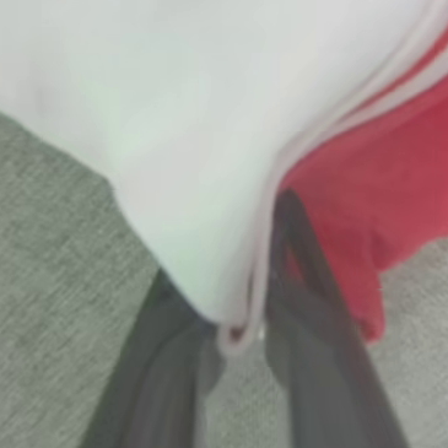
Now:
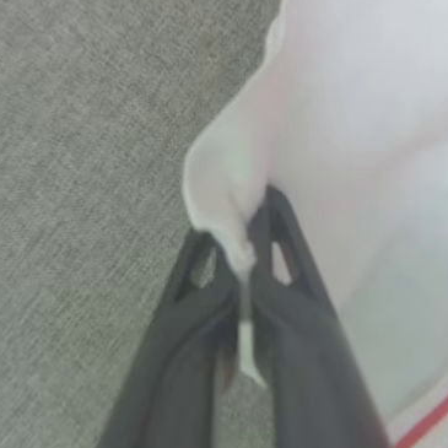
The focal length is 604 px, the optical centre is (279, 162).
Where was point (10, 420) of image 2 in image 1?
out of view
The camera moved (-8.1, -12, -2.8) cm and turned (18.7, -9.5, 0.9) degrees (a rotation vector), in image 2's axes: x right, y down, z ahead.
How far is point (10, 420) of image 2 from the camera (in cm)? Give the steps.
Match in image 1: out of view, so can't triangulate
Depth by eye ≈ 15.4 cm
